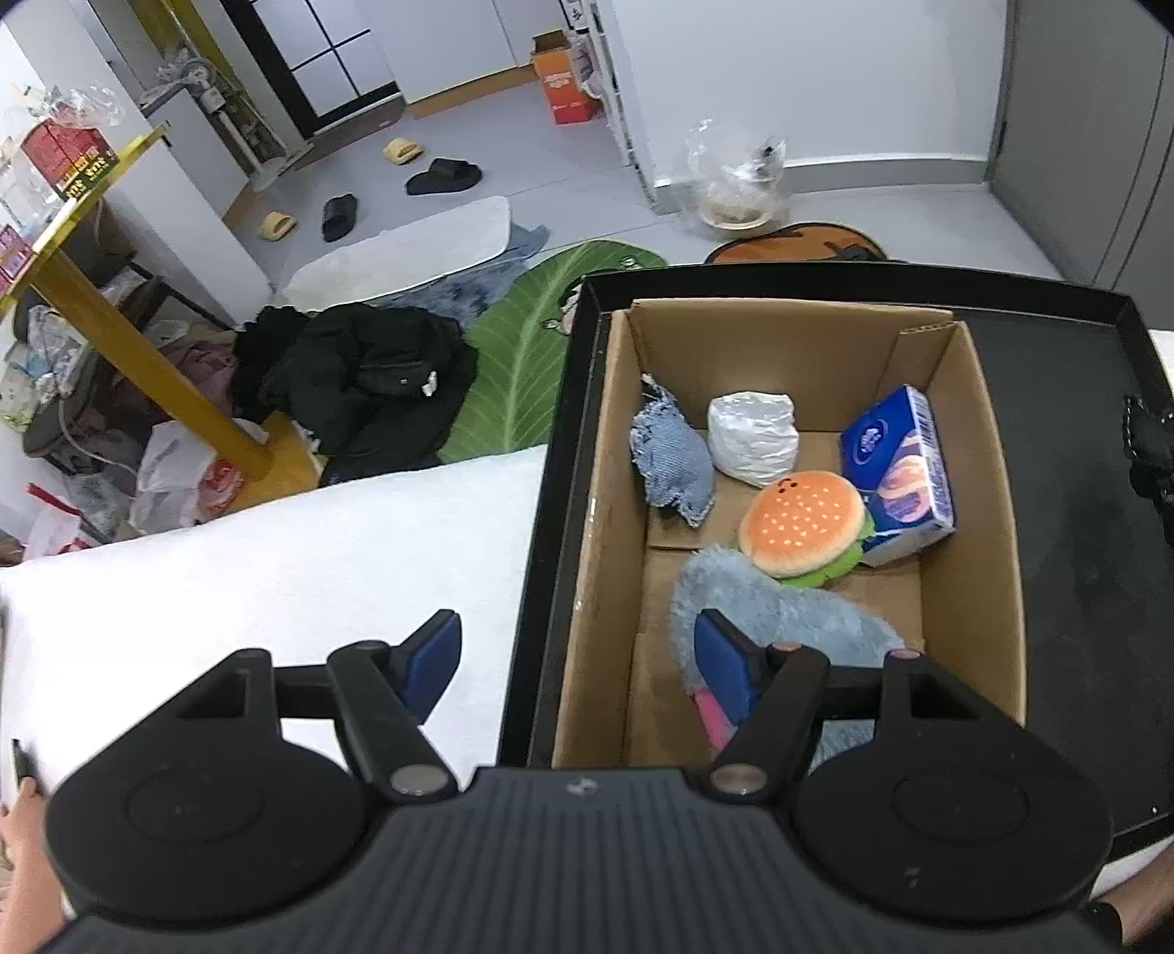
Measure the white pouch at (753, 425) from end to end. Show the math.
True span: about 4.6 cm
Opposite edges: (753, 392), (753, 485)
Span in pixels = 485 - 392 = 93 px
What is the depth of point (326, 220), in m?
1.43
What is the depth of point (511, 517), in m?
0.31
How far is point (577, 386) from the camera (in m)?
0.33
